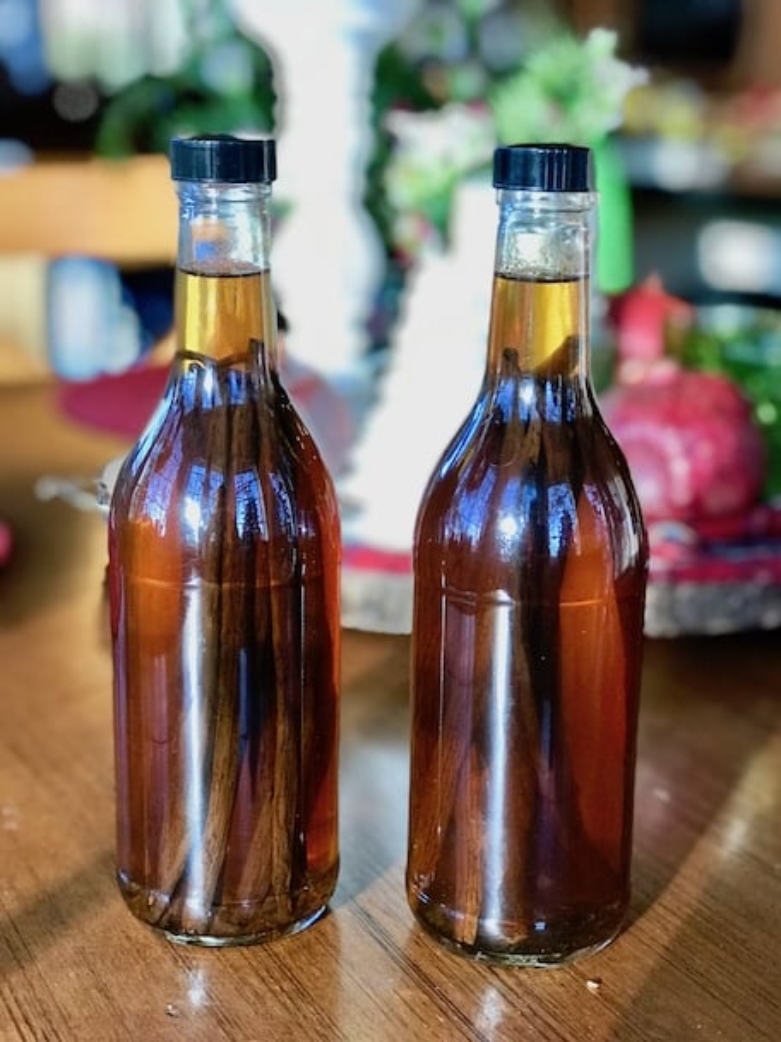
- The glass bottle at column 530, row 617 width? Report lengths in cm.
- 6.5 cm.
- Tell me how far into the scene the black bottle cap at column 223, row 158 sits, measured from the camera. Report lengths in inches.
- 22.7 in.
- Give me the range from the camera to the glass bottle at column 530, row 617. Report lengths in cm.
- 61.0 cm.
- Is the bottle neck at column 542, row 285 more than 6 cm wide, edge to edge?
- No.
